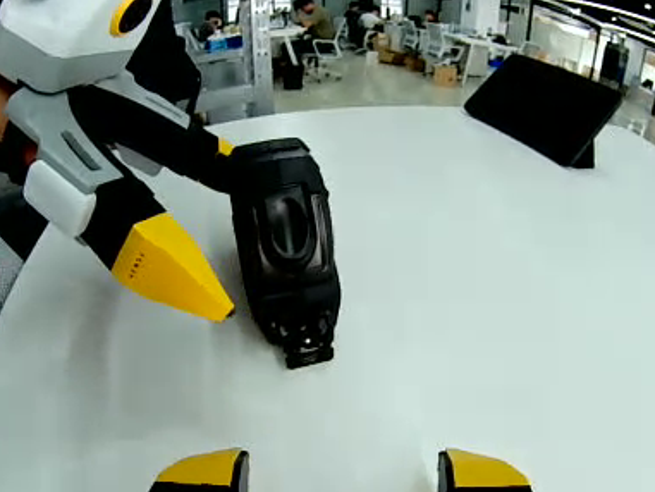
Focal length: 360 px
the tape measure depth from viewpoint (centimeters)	18
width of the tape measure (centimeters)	5
